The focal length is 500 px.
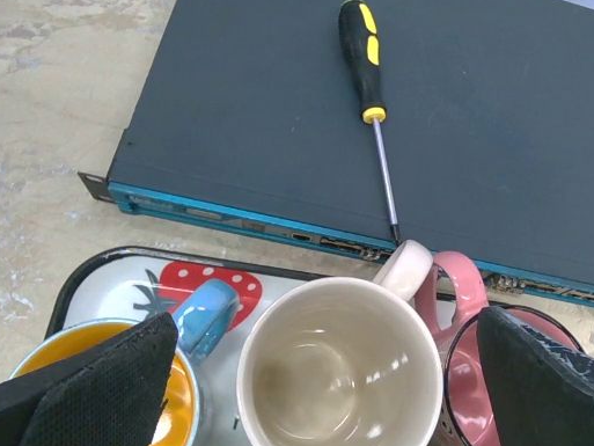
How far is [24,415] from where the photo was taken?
83 mm

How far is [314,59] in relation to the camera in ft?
1.30

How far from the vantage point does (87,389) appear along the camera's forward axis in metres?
0.10

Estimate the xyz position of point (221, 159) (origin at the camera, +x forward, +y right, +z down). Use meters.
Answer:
(0.357, -0.051, -0.044)

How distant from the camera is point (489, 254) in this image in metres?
0.35

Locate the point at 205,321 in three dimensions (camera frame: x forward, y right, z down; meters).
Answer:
(0.260, -0.046, 0.050)

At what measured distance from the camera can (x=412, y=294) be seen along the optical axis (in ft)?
0.81

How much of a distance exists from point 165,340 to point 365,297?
0.12m

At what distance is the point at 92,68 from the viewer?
426 millimetres

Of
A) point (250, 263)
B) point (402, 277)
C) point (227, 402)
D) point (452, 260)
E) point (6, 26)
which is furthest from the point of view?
point (6, 26)

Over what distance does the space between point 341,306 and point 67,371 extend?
165 mm

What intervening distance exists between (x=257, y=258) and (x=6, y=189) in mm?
186

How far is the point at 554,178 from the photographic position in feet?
1.24

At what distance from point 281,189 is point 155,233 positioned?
3.93 inches

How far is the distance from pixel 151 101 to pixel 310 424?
25.0cm

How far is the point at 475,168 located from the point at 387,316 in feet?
0.62

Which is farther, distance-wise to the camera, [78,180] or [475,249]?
[78,180]

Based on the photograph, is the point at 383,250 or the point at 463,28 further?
the point at 463,28

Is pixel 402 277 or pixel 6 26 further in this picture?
pixel 6 26

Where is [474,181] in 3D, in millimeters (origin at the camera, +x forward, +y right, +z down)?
(370, 136, -32)

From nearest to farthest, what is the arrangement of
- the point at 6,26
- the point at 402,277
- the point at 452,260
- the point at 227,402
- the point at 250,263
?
the point at 402,277
the point at 452,260
the point at 227,402
the point at 250,263
the point at 6,26

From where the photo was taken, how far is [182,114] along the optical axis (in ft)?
1.21

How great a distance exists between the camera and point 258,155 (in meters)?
0.36
